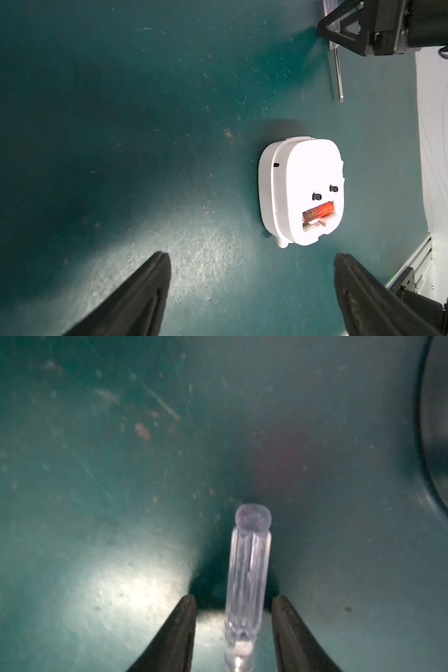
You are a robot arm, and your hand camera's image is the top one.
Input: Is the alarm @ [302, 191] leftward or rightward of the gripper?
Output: Right
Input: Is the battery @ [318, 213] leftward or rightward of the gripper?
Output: Right
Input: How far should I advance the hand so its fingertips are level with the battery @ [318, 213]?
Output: About 84 mm
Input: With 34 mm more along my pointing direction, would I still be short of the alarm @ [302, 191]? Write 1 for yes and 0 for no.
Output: 1
